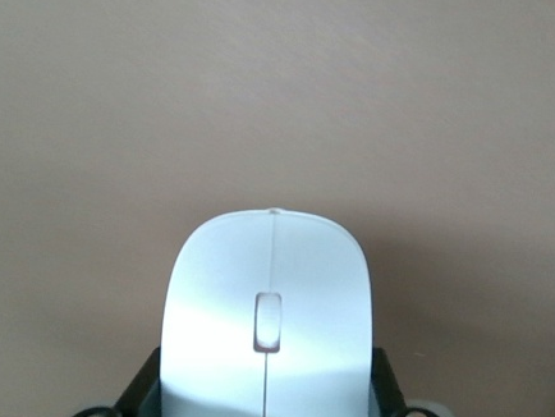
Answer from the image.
<question>Now determine: the surface at 163,7 or the surface at 306,279, which is farther from the camera?</question>
<answer>Farther: the surface at 163,7</answer>
<question>Depth to the surface at 114,398, please.</question>
<answer>Approximately 0.334 m.</answer>
<question>Estimate depth: the surface at 527,96.</question>
<answer>Its depth is about 0.269 m.</answer>
<question>is the surface at 165,228 further away than 0.1 m from cam
Reply YES or NO.</question>
<answer>YES</answer>
<question>Roughly how far is the surface at 114,398 from the surface at 306,279 in the actual scene?</question>
<answer>About 0.257 m apart.</answer>
<question>Give me the direct distance from the surface at 186,10 to the surface at 527,96.</question>
<answer>Somewhere around 0.201 m.</answer>
